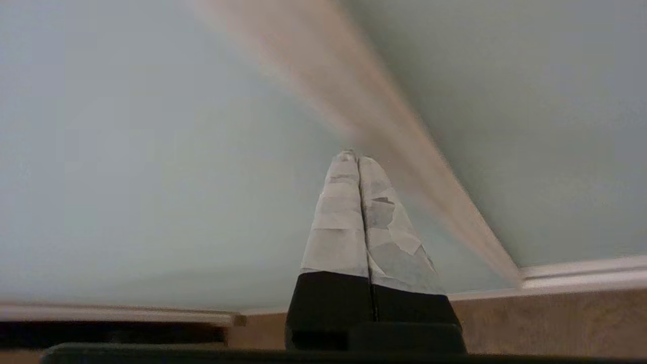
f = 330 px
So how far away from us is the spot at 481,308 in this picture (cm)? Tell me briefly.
Approximately 81.8 cm.

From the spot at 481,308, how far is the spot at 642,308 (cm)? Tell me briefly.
Just about 31.5 cm.

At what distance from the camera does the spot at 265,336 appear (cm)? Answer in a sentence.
The camera is 110.1 cm from the spot at 265,336.

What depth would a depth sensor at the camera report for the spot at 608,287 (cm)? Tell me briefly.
Estimated at 68.5 cm.

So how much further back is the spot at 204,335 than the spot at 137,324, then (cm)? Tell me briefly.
Around 19.0 cm, I think.

